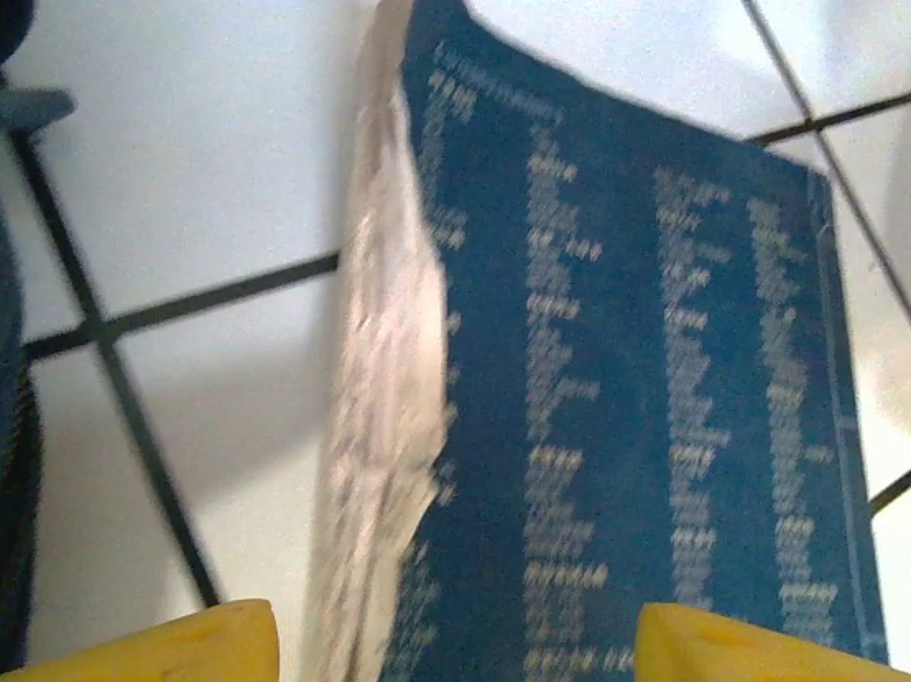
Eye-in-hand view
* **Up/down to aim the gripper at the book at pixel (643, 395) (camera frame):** up
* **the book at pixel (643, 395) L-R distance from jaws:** right: 4 centimetres
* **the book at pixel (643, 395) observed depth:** 13 centimetres
